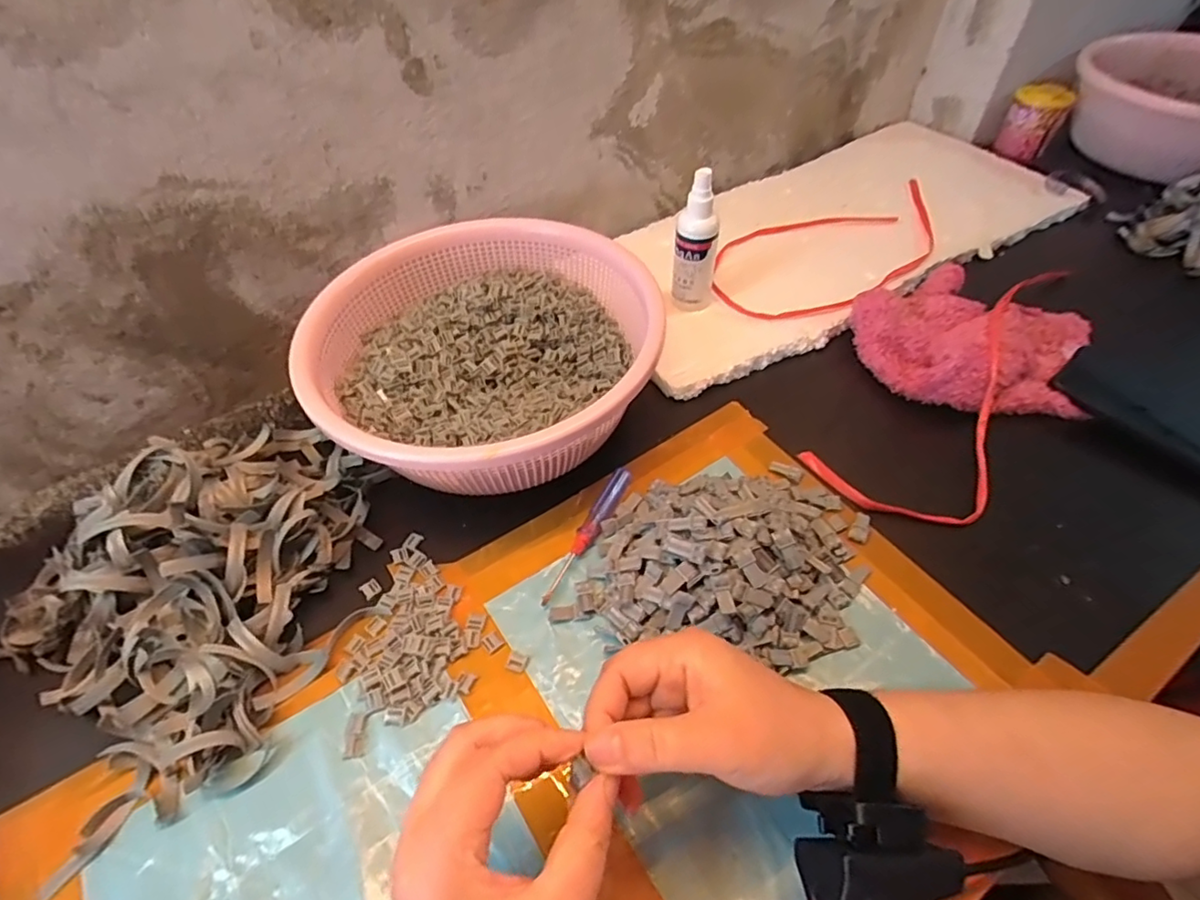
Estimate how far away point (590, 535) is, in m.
0.426
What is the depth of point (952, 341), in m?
0.464
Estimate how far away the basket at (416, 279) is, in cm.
47.6
